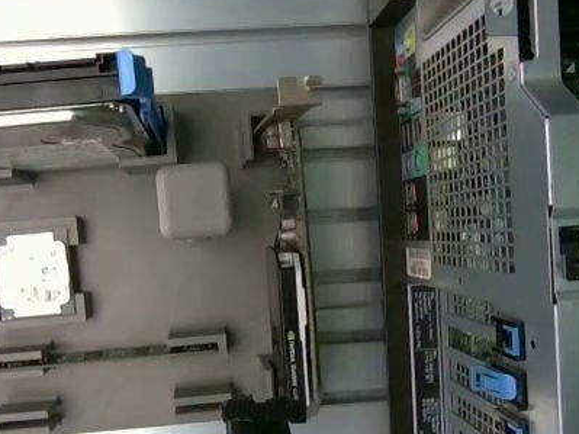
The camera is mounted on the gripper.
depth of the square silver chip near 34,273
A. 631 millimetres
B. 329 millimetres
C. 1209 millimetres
B
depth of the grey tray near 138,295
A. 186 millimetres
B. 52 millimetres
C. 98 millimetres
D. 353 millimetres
D
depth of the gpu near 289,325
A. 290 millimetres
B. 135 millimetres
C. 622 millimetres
A
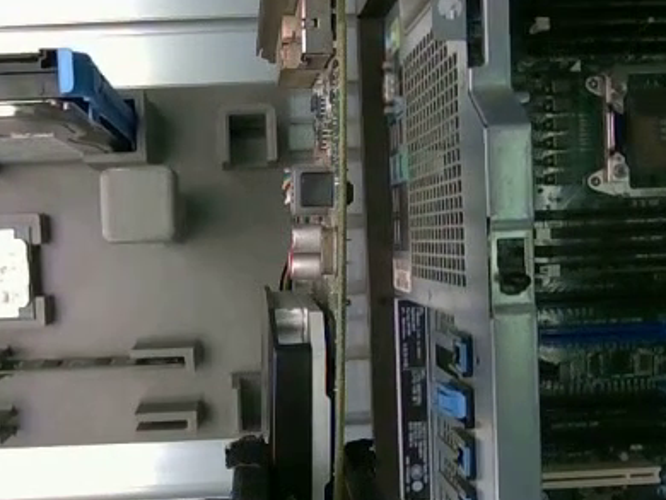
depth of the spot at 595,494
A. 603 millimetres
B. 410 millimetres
B
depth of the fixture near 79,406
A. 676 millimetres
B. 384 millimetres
B
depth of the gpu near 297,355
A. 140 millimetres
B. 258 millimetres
A
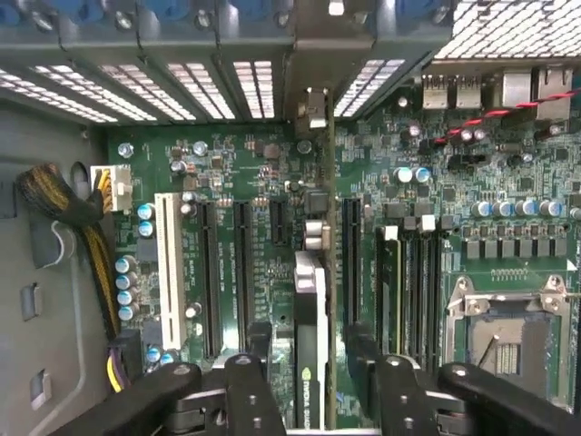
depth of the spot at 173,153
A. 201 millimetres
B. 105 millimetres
A
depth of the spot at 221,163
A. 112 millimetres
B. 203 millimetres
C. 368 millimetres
B
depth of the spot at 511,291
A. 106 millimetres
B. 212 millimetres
B
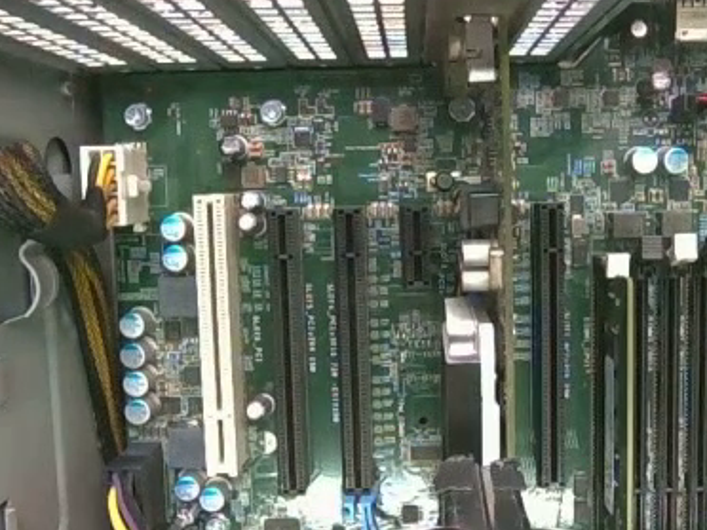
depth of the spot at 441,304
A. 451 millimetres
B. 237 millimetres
B
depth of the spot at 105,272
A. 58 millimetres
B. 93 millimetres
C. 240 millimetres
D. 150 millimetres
C
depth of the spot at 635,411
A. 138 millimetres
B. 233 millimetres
B
